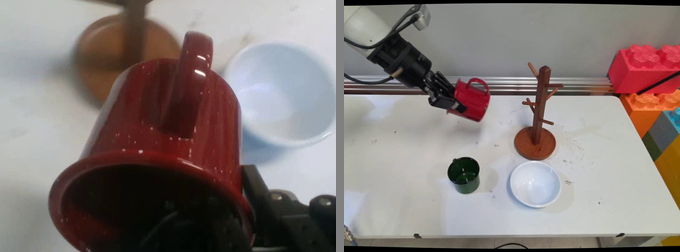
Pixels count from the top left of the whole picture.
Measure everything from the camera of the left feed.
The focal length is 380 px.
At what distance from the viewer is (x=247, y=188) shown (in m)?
0.156

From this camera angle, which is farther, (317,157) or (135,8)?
(317,157)

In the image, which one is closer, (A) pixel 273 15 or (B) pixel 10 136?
(B) pixel 10 136

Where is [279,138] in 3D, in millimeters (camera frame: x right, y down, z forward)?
(127, 14, 432)

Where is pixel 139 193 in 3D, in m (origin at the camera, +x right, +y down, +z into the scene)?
(-0.016, 0.038, 0.211)

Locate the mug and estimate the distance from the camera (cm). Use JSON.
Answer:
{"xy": [169, 136], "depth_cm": 14.4}

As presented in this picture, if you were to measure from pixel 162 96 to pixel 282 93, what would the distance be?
381 mm

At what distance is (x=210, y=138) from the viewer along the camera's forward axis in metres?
0.153

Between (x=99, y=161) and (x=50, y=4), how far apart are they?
1.469 feet

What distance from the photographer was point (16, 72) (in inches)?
19.03

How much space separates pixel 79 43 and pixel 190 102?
38.7cm

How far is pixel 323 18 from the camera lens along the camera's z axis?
0.574 m

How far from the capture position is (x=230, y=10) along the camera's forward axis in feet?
1.832

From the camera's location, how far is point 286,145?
1.411 ft

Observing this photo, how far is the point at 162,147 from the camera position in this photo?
139 mm

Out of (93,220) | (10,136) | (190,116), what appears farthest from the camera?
(10,136)

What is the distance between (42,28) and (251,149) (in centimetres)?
31.8

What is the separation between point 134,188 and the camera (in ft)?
0.692
